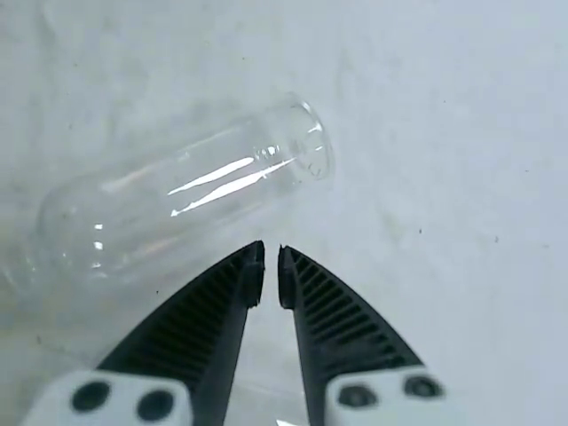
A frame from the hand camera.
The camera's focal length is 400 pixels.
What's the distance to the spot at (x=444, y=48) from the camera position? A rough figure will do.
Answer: Around 24 centimetres.
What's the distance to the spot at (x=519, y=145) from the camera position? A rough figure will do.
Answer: Around 23 centimetres.
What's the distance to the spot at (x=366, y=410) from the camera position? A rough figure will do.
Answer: Around 7 centimetres.
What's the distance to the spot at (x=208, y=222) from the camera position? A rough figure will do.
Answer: Around 17 centimetres.
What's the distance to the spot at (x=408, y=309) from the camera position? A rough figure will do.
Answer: Around 19 centimetres.
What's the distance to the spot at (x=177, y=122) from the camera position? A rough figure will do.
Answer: Around 18 centimetres.
